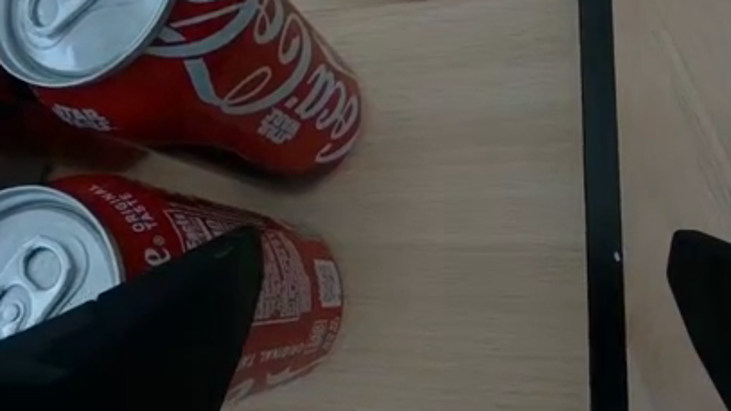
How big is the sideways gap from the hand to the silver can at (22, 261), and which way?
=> Left 9.2 cm.
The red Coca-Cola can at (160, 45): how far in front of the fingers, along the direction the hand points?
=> 3.2 cm.
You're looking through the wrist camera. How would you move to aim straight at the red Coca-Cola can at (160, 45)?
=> Left 6.7 cm, up 3.5 cm.
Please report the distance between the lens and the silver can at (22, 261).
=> 11.9 cm.
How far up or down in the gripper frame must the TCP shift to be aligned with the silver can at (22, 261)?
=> Down 0.5 cm.
